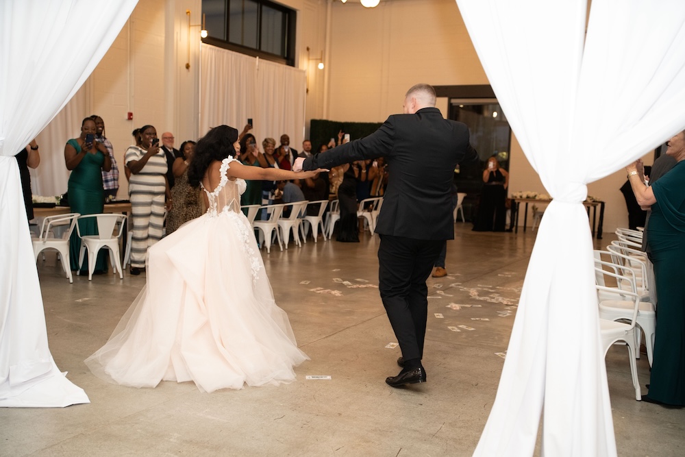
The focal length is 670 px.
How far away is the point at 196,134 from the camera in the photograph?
40.6 ft

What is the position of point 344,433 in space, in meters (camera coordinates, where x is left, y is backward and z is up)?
(-0.01, -3.30, -1.01)

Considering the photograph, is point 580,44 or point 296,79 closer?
point 580,44

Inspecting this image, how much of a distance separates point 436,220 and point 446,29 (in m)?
13.3

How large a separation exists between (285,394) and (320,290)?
3260 mm

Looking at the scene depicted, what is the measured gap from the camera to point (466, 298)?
699 centimetres

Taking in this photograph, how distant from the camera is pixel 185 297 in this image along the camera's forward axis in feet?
13.4

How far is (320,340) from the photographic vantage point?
5.06m

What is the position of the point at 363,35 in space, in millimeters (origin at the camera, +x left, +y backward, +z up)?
(-530, -16938, 4883)

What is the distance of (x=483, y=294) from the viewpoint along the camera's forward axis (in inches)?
284

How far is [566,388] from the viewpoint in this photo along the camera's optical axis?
251 centimetres

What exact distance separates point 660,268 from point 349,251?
6721mm

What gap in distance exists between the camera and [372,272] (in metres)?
8.44

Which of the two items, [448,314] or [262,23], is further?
[262,23]

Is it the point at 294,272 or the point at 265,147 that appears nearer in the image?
the point at 294,272

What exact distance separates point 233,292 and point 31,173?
705cm

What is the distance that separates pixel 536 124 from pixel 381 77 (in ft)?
48.0

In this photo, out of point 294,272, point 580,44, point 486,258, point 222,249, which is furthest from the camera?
point 486,258

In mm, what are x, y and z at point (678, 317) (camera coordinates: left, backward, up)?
(-1909, -3793, -506)

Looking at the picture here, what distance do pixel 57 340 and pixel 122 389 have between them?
1276 mm

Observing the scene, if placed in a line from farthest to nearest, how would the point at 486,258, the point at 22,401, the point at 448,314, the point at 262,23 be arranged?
the point at 262,23
the point at 486,258
the point at 448,314
the point at 22,401

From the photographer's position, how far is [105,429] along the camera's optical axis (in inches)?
127

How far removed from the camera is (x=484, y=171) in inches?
581
